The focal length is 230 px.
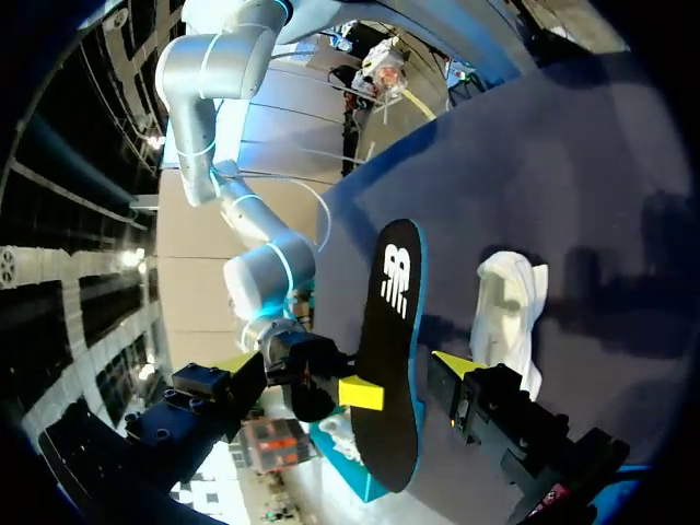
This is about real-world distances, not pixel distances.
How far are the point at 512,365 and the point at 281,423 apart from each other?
4065mm

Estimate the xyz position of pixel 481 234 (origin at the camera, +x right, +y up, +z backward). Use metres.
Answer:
(0.232, 0.058, -0.351)

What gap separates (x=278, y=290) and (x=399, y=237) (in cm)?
26.8

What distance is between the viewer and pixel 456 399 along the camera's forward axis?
0.07m

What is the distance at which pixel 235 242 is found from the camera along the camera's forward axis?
190.2 centimetres

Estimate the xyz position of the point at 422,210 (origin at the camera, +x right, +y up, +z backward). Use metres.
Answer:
(0.163, 0.126, -0.478)

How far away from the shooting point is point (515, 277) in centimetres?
21.6

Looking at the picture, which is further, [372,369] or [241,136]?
[241,136]

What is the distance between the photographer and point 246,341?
13.59 inches

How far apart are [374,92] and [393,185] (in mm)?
2099

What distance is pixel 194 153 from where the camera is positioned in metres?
0.38

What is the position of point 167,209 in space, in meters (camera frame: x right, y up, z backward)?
(-1.584, 0.515, -1.534)

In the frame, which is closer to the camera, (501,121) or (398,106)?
(501,121)

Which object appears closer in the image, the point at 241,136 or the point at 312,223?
the point at 241,136

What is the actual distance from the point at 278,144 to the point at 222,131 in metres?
0.70

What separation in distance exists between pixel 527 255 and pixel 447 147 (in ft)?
0.90

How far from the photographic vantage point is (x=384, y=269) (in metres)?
0.19

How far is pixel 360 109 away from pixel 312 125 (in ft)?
1.97

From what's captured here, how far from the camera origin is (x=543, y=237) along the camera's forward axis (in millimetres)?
250

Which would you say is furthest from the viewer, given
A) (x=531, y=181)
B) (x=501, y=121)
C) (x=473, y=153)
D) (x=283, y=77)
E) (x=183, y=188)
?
(x=283, y=77)

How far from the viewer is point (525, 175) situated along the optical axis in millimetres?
266

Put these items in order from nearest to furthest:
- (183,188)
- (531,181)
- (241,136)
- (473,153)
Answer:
(531,181), (473,153), (241,136), (183,188)

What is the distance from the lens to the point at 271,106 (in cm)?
187.5
